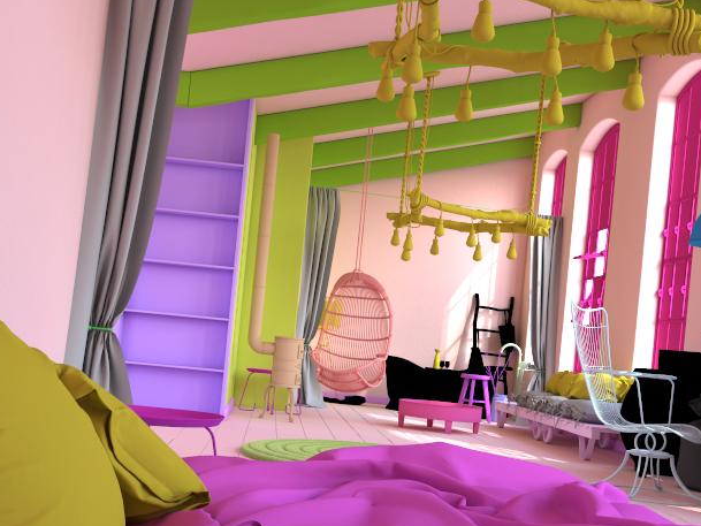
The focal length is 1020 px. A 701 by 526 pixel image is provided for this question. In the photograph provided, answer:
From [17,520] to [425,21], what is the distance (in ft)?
12.6

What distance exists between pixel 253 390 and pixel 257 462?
8.48m

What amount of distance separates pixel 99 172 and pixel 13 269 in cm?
128

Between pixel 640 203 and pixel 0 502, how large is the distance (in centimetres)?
962

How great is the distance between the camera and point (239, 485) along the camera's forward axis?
2628 millimetres

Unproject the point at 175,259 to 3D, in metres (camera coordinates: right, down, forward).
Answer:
(-1.63, -0.03, 9.51)

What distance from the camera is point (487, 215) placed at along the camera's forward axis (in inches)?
404

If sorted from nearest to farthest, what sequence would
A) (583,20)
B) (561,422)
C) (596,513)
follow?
(596,513) → (583,20) → (561,422)

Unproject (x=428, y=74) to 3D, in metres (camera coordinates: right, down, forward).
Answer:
(0.76, -1.82, 10.05)

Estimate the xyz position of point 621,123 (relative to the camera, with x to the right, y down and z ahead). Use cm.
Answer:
(298, -152, 1142)

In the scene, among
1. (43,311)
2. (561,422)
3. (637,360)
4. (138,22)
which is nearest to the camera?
(43,311)

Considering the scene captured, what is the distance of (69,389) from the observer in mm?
2231

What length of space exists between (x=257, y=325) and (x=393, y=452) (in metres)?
6.95

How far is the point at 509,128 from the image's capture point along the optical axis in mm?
12938

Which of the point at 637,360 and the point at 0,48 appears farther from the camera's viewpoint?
the point at 637,360

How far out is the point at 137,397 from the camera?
939 cm

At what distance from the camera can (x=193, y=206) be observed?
377 inches

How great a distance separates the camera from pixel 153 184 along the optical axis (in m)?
4.82

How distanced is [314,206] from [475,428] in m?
3.80

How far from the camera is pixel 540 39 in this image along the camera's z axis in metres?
8.85

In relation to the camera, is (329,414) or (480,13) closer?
(480,13)

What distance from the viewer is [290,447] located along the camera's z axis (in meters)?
6.95

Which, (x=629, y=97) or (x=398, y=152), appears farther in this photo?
(x=398, y=152)
